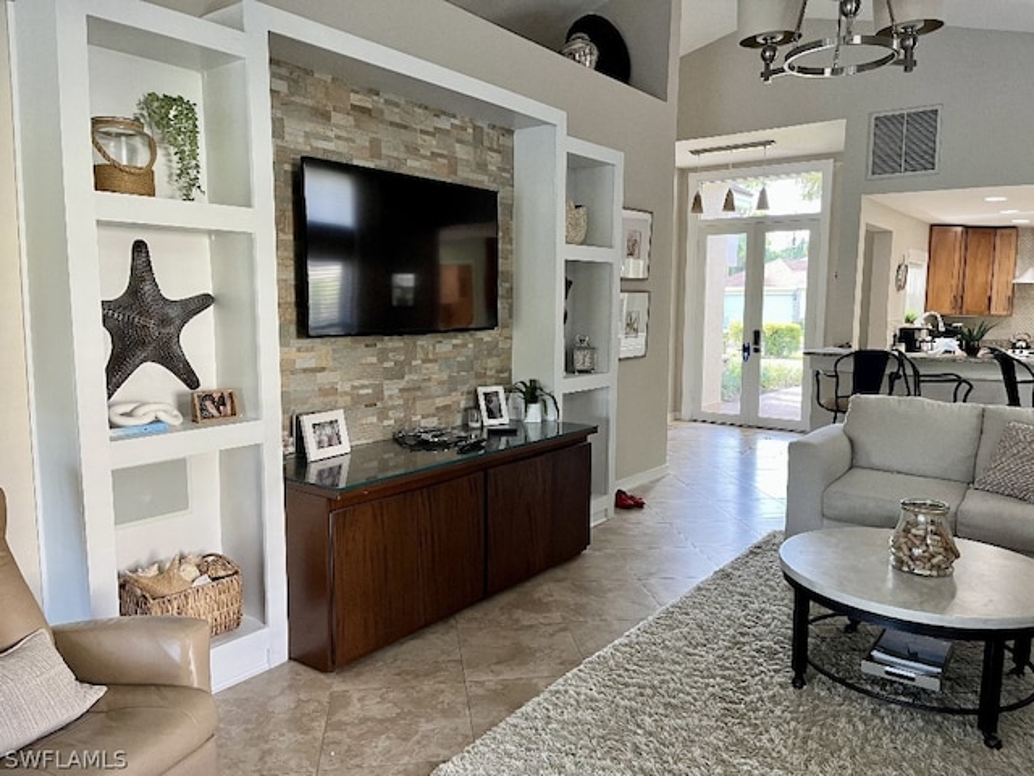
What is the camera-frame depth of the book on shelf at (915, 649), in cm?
261.9
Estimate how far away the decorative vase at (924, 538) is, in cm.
260.0
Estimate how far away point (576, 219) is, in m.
4.574
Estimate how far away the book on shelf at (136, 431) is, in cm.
254.1
